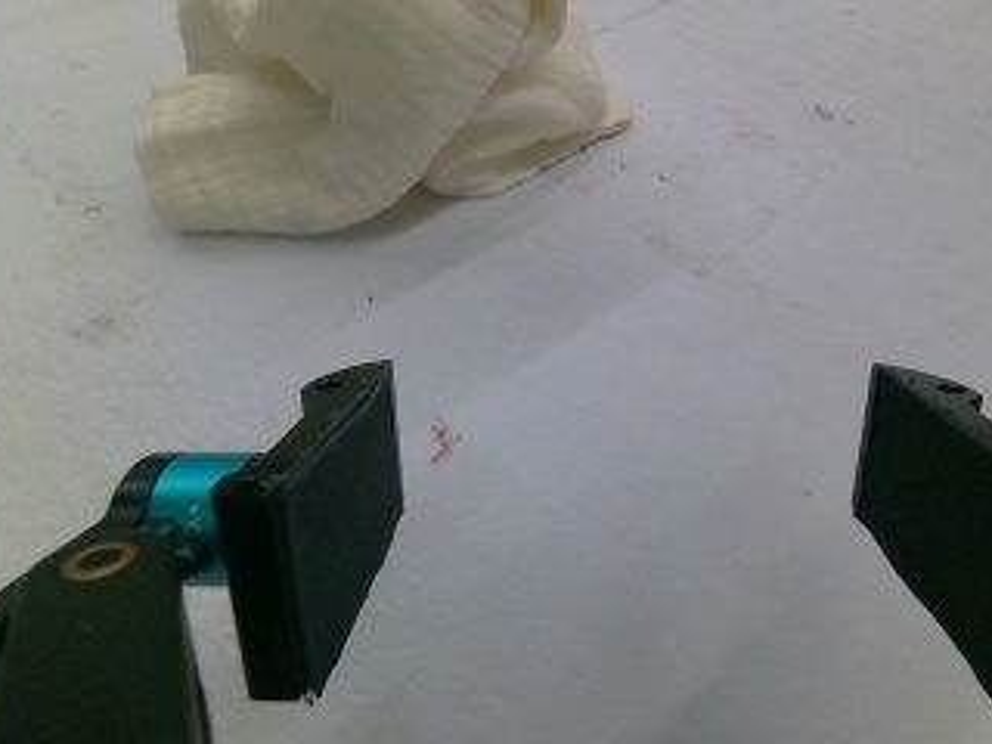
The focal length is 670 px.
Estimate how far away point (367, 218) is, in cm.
20.5
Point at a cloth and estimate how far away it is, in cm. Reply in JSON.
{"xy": [373, 106], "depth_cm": 18.0}
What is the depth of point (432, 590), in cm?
13.9
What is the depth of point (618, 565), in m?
0.142
